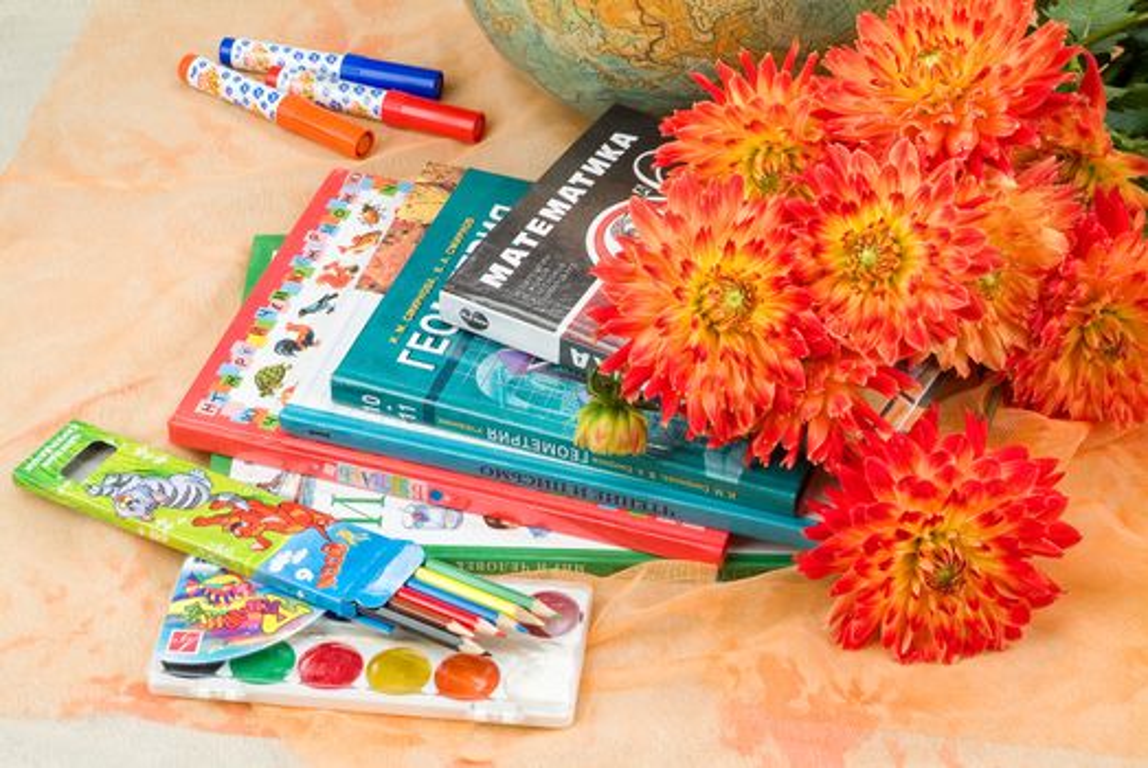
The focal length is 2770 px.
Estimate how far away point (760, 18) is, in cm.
129.3
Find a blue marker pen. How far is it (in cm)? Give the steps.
Location: (332, 66)
Endpoints: (220, 47), (442, 84)
Apparent span = √((442 - 220)² + (84 - 47)²) = 225 px
Actual span ≈ 12.3 cm
Distance = focal length × actual span / apparent span = 2770 × 12.3 / 225 = 151.4 cm
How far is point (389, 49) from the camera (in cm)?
154.6
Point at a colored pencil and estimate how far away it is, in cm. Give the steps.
Location: (492, 589)
Endpoints: (424, 562), (556, 613)
Apparent span = √((556 - 424)² + (613 - 562)²) = 142 px
Actual span ≈ 6.0 cm
Distance = focal length × actual span / apparent span = 2770 × 6.0 / 142 = 117.0 cm
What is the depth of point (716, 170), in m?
1.180
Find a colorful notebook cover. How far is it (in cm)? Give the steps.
Location: (319, 295)
Endpoints: (257, 286), (718, 558)
Apparent span = √((718 - 257)² + (558 - 286)²) = 535 px
Actual span ≈ 25.0 cm
Distance = focal length × actual span / apparent span = 2770 × 25.0 / 535 = 129.4 cm
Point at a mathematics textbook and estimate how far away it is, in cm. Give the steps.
Location: (558, 246)
Endpoints: (499, 341), (642, 115)
Apparent span = √((642 - 499)² + (341 - 115)²) = 267 px
Actual span ≈ 12.1 cm
Distance = focal length × actual span / apparent span = 2770 × 12.1 / 267 = 125.5 cm
